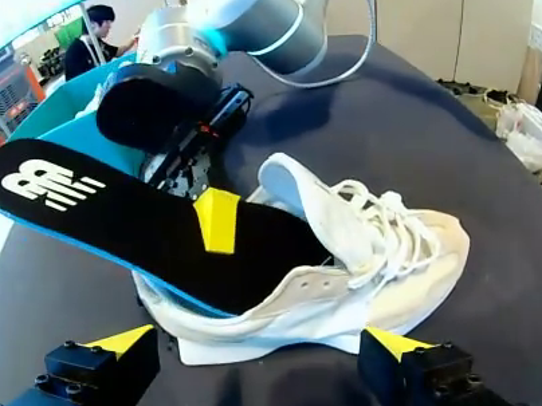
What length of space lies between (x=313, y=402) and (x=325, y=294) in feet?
0.358

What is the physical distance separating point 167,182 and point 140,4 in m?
2.469

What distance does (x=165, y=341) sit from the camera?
0.237 meters

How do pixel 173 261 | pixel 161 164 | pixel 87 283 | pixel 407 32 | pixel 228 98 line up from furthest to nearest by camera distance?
pixel 407 32, pixel 87 283, pixel 161 164, pixel 228 98, pixel 173 261

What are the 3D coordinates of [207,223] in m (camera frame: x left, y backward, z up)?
(0.040, -0.173, -0.012)

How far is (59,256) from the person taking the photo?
0.330 meters

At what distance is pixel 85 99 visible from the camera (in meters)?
0.620

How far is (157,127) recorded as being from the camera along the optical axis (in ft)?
0.694

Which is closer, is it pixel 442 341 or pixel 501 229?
pixel 442 341

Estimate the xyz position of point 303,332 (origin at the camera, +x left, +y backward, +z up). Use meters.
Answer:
(-0.023, -0.181, -0.089)

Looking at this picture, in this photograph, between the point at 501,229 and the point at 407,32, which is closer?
the point at 501,229

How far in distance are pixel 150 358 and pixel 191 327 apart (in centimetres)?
7.9

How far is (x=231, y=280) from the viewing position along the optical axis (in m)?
0.169

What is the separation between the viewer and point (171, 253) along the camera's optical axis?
5.93 inches

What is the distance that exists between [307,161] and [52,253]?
411 millimetres

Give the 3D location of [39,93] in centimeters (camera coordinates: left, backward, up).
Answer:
(250.1, -216.4, 127.8)

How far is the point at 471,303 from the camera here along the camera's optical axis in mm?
219

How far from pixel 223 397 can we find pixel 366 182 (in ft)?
0.959

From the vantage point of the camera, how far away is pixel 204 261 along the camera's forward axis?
163 millimetres

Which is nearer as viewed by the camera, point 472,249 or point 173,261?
point 173,261

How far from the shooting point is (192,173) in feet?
0.698

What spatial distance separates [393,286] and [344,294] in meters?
0.048

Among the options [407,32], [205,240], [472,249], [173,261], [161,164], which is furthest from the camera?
[407,32]
